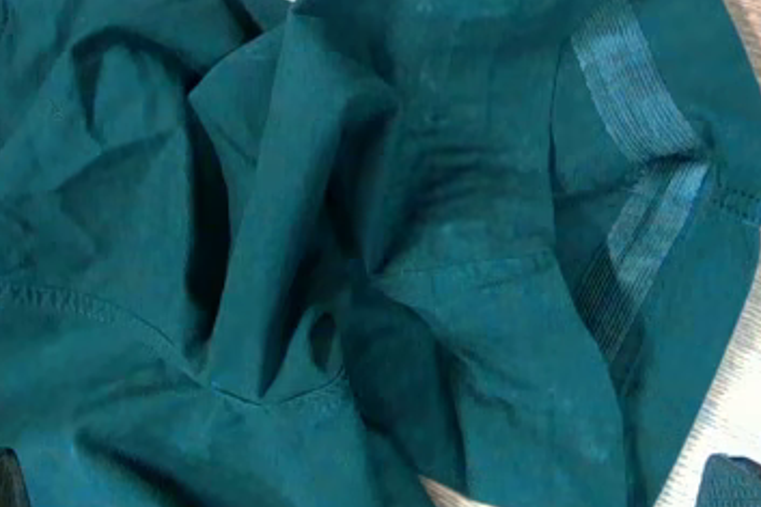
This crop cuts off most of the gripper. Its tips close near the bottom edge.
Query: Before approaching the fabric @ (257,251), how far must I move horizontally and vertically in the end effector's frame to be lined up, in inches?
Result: Go 1.5 in left and 1.0 in down.
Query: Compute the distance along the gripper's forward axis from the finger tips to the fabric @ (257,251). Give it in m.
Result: Estimated 0.126 m.
